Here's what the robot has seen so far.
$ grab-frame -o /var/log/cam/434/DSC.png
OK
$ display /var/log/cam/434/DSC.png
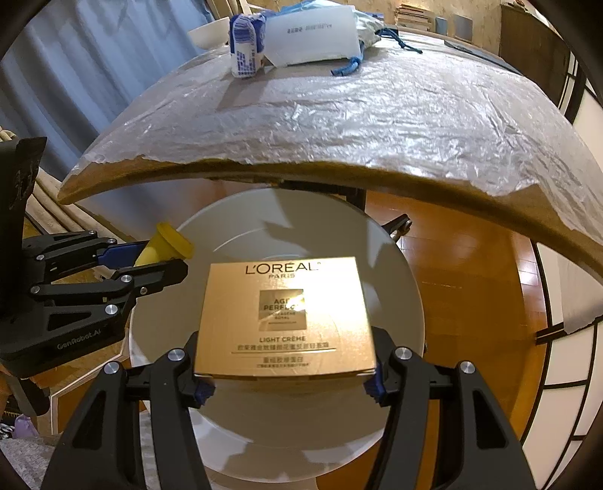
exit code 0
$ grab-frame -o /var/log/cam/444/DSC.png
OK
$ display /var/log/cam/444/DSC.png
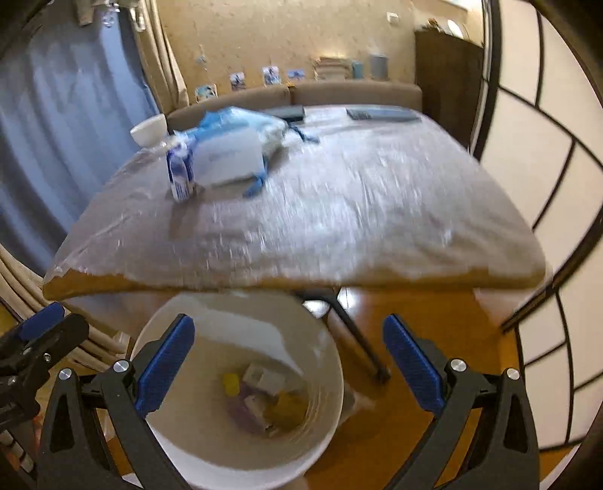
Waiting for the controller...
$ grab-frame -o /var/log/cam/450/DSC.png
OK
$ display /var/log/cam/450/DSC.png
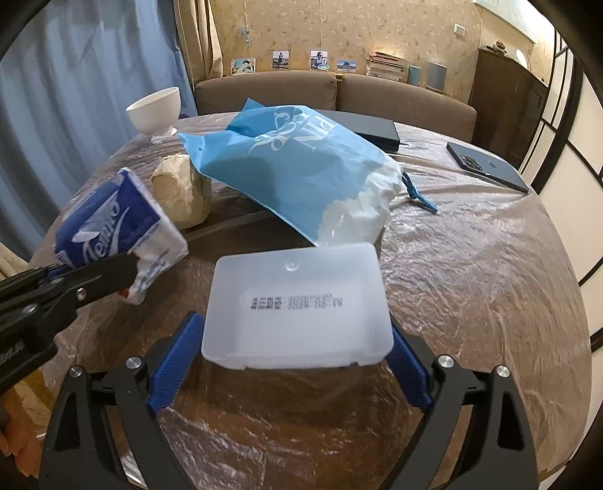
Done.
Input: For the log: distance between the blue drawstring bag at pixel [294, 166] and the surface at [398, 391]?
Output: ~13.4 cm
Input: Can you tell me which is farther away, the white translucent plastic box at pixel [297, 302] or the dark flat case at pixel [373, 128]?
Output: the dark flat case
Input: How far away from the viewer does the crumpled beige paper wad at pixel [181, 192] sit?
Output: ~12.8 cm
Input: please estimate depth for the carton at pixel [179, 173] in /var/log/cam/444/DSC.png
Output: ~22.3 cm
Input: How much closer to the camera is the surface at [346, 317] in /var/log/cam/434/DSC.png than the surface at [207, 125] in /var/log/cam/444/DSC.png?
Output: 22.0 cm
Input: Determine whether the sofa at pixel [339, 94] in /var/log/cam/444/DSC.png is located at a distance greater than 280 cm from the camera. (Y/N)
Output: N
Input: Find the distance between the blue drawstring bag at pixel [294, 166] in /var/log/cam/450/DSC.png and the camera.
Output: ~12.4 cm
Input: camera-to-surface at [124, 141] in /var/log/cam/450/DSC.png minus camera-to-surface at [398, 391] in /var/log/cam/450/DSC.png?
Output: ~68.9 cm
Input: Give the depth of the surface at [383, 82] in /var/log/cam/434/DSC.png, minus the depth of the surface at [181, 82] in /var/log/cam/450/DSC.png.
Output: -96.0 cm
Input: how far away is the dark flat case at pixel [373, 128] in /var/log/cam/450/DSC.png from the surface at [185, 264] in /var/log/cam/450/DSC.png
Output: ~24.0 cm
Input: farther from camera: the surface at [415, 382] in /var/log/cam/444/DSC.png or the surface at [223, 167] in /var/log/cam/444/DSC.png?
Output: the surface at [223, 167] in /var/log/cam/444/DSC.png
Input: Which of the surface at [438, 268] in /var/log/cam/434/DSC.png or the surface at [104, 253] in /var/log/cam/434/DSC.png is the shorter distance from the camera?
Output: the surface at [104, 253] in /var/log/cam/434/DSC.png
